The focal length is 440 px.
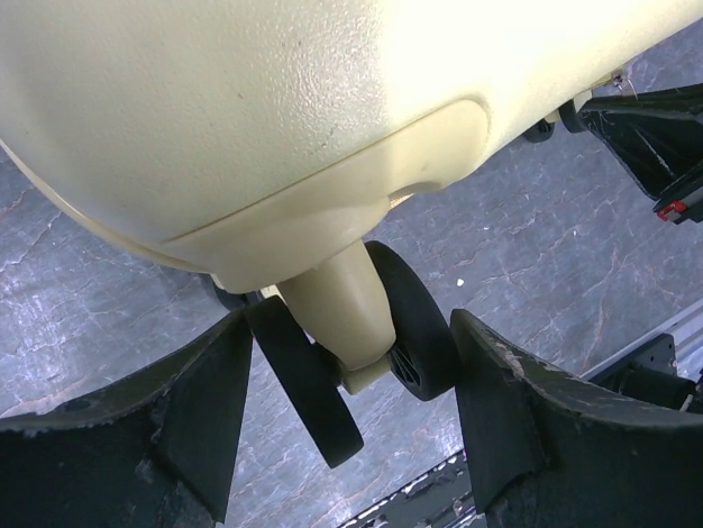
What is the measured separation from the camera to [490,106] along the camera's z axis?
0.330 feet

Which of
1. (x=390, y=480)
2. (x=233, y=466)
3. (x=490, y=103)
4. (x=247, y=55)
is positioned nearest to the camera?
(x=247, y=55)

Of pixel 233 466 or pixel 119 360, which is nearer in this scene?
pixel 233 466

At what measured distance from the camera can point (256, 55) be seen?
6.9 centimetres

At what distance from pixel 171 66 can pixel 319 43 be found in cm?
2.4

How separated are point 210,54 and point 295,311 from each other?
63 mm

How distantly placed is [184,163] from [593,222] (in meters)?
0.48

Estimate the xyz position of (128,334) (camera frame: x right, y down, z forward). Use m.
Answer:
(-0.135, 0.043, 0.266)

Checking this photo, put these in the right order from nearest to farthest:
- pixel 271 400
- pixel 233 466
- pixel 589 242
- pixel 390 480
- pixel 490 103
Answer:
1. pixel 490 103
2. pixel 233 466
3. pixel 271 400
4. pixel 390 480
5. pixel 589 242

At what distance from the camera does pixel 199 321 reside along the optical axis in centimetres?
28.5

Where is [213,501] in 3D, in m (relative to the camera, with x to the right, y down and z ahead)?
(-0.033, 0.056, 0.104)

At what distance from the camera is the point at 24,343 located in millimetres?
243

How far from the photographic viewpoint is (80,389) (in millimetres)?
257

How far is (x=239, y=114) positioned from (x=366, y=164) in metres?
0.03

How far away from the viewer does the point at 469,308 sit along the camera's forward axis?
0.39 meters

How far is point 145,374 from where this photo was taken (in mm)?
93

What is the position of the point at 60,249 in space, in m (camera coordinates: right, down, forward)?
(-0.165, -0.008, 0.247)

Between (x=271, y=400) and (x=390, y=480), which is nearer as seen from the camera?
(x=271, y=400)

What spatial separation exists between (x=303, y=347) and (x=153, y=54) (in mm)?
76

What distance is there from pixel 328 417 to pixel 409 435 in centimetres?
27.2

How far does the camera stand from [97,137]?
7.1 centimetres

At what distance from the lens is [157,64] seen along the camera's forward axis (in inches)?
2.66

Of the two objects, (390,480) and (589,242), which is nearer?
(390,480)
